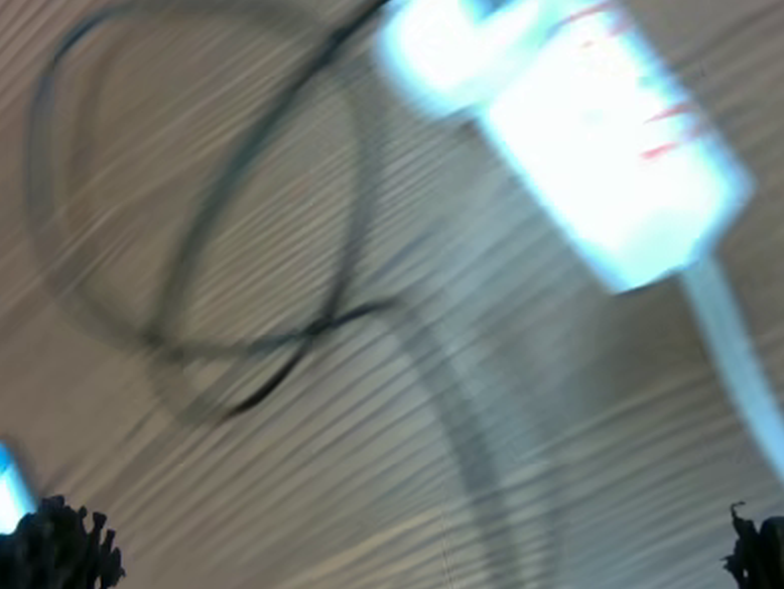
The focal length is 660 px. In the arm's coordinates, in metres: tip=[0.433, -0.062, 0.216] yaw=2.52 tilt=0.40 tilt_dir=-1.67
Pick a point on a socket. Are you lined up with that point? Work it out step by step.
Socket: at (581, 120)
Going straight down, the gripper lands at: (532, 342)
Error right in the image ~ 0.020 m
Error up in the image ~ 0.098 m
Image right, in the arm's axes = (cos(yaw), sin(yaw)) = (cos(2.52), sin(2.52)) = (-0.813, 0.582)
Image up, in the arm's axes = (-sin(yaw), cos(yaw)) = (-0.582, -0.813)
Move = error right * image right + error up * image up = 0.020 * (-0.813, 0.582) + 0.098 * (-0.582, -0.813) = (-0.073, -0.068) m
Goal = tip + move = (0.433, -0.062) + (-0.073, -0.068) = (0.360, -0.130) m
Length of the move = sqrt((-0.073)**2 + (-0.068)**2) = 0.100 m
Lined up (within 0.02 m)? 0.100 >= 0.02, so no
